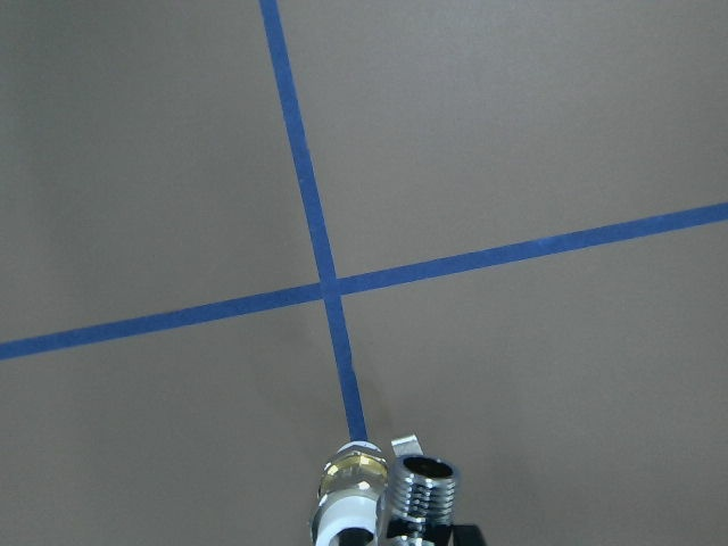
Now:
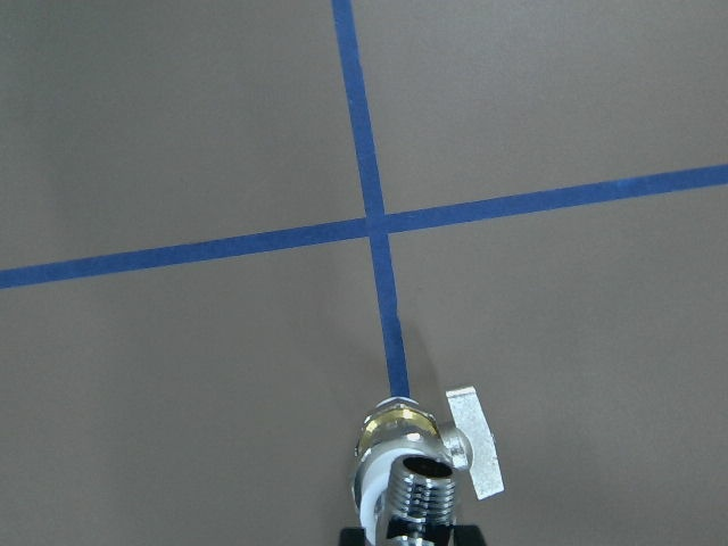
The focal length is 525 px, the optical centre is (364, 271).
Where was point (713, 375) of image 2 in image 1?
[633, 407]
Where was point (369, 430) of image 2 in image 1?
[330, 474]
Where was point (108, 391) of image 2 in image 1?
[95, 451]
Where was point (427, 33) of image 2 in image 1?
[365, 117]
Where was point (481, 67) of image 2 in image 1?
[414, 145]
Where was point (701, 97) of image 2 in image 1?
[607, 163]
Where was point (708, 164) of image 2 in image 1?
[616, 221]
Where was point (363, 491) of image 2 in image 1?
[319, 534]
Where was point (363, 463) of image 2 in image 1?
[320, 509]
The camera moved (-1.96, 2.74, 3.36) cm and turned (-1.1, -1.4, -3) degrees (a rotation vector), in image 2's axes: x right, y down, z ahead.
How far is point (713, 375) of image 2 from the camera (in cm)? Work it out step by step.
Same point in image 1: (633, 407)
Lens distortion: small
Corrected for the turn = (633, 407) rotated by (1.1, 1.4, 3) degrees = (641, 412)
Shift in x = 641 - 713 = -72 px
Pixels from centre = 641 - 364 = 277 px
Depth = (focal length * move right - pixels from centre * move ahead) / shift = (525 * (-1.96) - 277 * 3.36) / (-72) = (-1029 - 930.72) / (-72) = -1959.72 / (-72) = 27.2 cm
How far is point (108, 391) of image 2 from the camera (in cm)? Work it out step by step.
Same point in image 1: (95, 451)
Lens distortion: small
Corrected for the turn = (95, 451) rotated by (1.1, 1.4, 3) degrees = (104, 424)
Shift in y = 424 - 391 = 33 px
Pixels from centre = 424 - 271 = 153 px
Depth = (focal length * move down - pixels from centre * move ahead) / shift = (525 * 2.74 - 153 * 3.36) / 33 = (1438.5 - 514.08) / 33 = 924.42 / 33 = 28.0 cm
